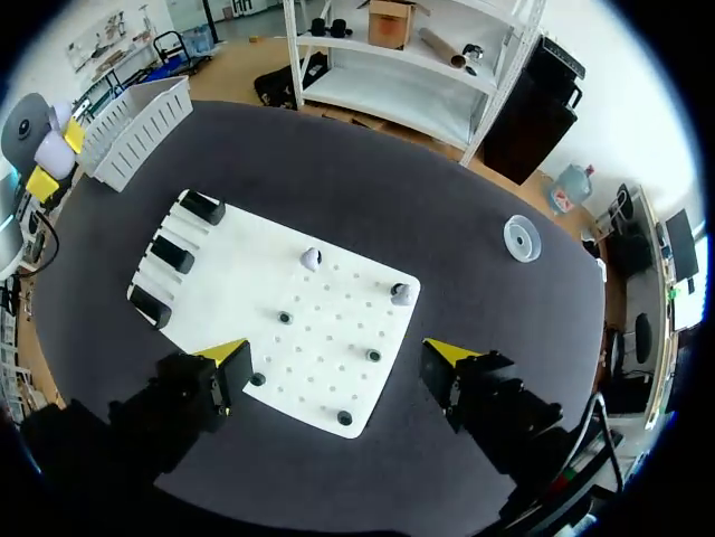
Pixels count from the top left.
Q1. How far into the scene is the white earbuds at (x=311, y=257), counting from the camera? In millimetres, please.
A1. 182 mm

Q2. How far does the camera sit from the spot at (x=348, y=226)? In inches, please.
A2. 9.4 in

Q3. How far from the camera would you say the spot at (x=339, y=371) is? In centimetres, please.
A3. 18.5 cm

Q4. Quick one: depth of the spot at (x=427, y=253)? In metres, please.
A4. 0.232 m

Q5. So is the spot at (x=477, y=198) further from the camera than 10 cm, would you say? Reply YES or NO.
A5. YES

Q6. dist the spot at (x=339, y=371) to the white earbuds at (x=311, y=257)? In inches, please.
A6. 3.9 in

